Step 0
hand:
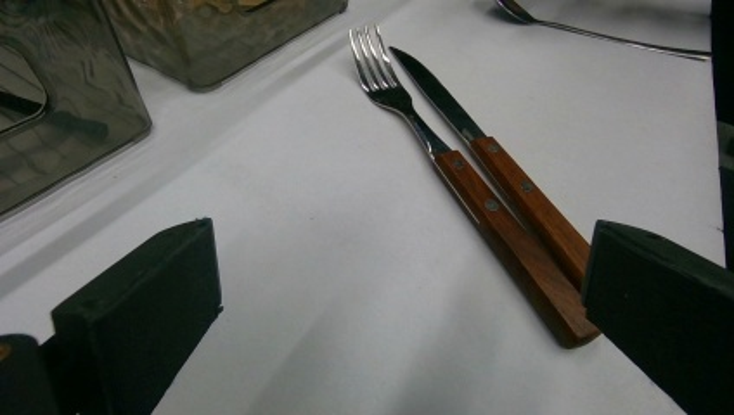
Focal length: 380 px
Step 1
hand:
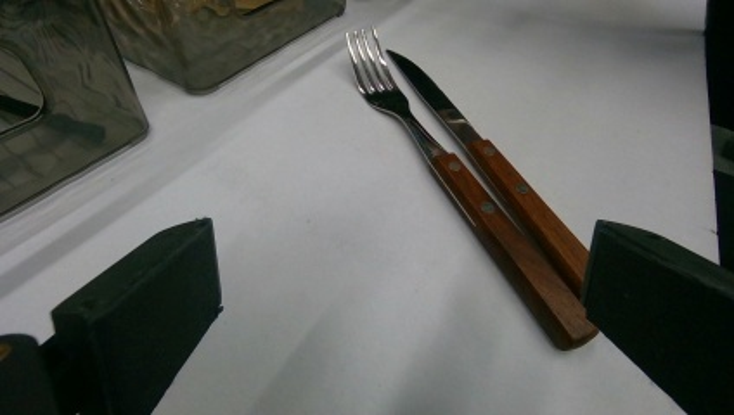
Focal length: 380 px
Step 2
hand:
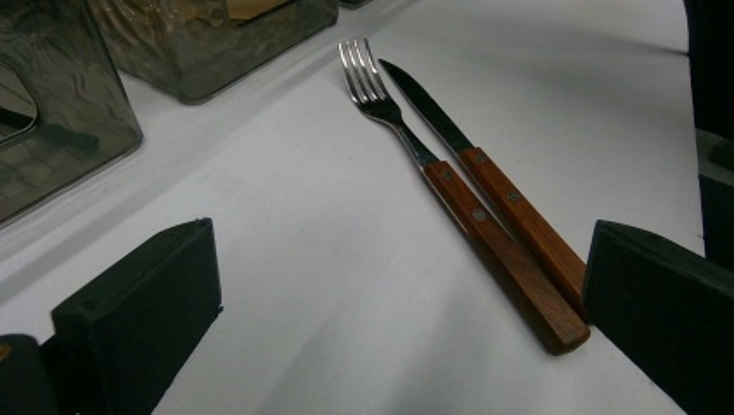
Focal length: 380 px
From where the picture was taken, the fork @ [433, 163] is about 18.7 centimeters away.
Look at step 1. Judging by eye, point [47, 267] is 13.4 centimeters from the camera.
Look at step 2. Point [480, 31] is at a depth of 31.0 centimeters.
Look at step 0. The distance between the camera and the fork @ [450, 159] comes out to 17.6 centimeters.
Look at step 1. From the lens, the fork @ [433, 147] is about 18.9 centimeters away.
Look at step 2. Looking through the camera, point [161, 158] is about 17.8 centimeters away.
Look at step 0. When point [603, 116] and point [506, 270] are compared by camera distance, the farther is point [603, 116].
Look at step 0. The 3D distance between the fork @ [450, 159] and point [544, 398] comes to 10.2 centimeters.
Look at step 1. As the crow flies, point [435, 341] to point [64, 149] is 16.3 centimeters.
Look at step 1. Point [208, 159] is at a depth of 17.6 centimeters.
